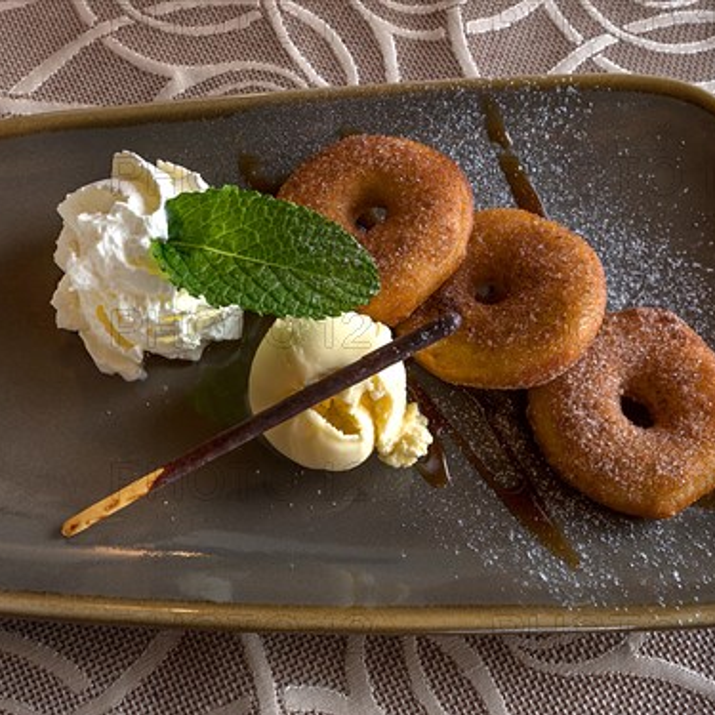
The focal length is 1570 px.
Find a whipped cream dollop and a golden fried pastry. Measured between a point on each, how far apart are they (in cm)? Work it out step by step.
Whipped cream dollop: pixel (130, 271), depth ≈ 45.9 cm
Golden fried pastry: pixel (643, 416), depth ≈ 47.8 cm
Offset across the image ≈ 16.0 cm
Depth offset = 47.8 − 45.9 = 1.9 cm
Straight-line distance = √(offset across the image² + depth offset²) = √(16.0² + 1.9²) = 16.1 cm
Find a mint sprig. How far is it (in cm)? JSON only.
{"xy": [264, 254], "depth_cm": 45.4}
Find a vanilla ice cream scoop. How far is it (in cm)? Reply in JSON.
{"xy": [346, 410], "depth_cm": 45.2}
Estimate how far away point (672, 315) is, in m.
0.475
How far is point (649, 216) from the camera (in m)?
0.498
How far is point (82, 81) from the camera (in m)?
0.544
